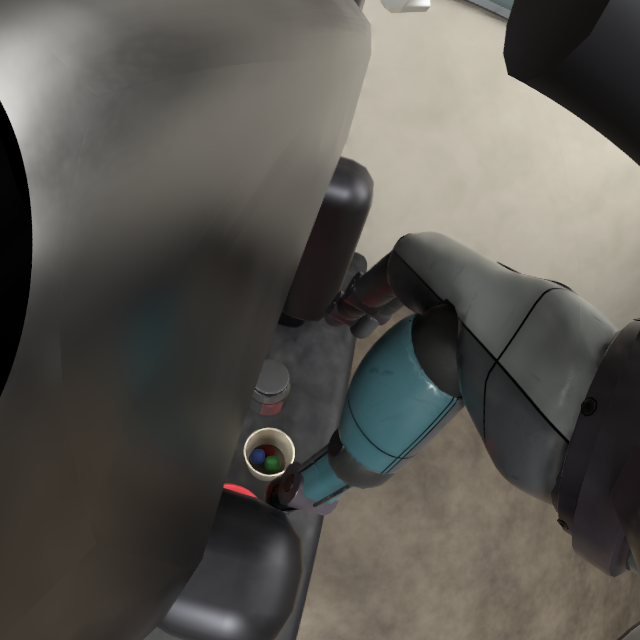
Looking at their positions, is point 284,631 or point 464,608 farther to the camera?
point 464,608

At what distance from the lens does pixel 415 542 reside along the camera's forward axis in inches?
50.37

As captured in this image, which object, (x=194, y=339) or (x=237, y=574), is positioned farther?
(x=237, y=574)

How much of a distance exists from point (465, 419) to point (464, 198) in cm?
126.1

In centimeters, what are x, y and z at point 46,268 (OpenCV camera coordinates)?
(-1.5, -0.3, 1.4)

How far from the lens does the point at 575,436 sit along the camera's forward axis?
0.050m

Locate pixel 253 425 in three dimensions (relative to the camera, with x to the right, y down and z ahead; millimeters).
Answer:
(-106, 169, 504)

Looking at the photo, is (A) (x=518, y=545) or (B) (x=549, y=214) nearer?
(A) (x=518, y=545)

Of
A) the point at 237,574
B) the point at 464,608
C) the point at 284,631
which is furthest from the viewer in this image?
the point at 464,608

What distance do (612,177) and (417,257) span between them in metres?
2.111

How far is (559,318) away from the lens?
0.063 metres

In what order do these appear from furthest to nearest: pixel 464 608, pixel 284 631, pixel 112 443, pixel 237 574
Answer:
pixel 464 608 → pixel 284 631 → pixel 237 574 → pixel 112 443

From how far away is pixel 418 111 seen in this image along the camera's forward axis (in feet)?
4.405

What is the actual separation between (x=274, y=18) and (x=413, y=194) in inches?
74.00

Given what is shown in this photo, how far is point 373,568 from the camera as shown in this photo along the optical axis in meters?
1.181

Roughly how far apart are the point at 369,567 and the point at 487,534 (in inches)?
26.65

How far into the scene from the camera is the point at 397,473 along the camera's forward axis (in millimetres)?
1485

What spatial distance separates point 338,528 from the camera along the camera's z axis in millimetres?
1278

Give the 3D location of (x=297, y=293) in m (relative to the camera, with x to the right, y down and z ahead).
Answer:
(-0.026, -0.031, 0.385)

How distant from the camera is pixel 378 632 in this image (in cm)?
98.5

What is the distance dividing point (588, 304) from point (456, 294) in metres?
0.040

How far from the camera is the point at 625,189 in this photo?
48.84 inches

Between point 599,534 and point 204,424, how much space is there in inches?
2.96
